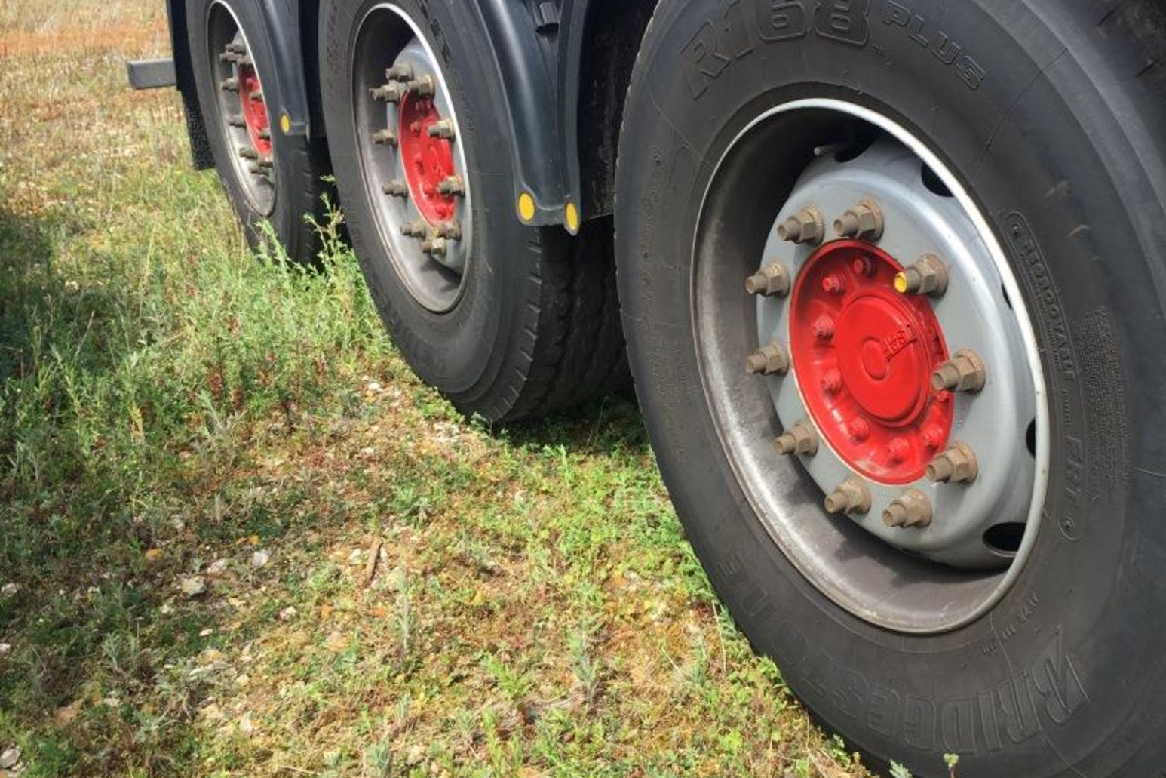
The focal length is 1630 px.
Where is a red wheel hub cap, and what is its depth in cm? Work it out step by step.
Location: (868, 363)
Endpoints: (830, 244), (905, 481)
Size in the image = √((905 - 830)² + (481 - 244)²) = 249 px
Physical size ≈ 31.1 cm
Depth = focal length · physical size / size in the image = 1630 · 31.1 / 249 = 203.6 cm
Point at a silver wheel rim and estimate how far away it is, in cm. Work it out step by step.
Location: (979, 421)
Endpoints: (818, 99), (936, 629)
Size in the image = √((936 - 818)² + (629 - 99)²) = 543 px
Physical size ≈ 66.1 cm
Depth = focal length · physical size / size in the image = 1630 · 66.1 / 543 = 198.4 cm
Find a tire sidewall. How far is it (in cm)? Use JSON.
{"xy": [1073, 284], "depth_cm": 167.9}
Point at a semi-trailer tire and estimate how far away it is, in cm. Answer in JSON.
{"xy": [448, 185], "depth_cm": 281.6}
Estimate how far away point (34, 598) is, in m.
2.544
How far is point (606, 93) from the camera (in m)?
2.322
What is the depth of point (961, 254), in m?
1.868
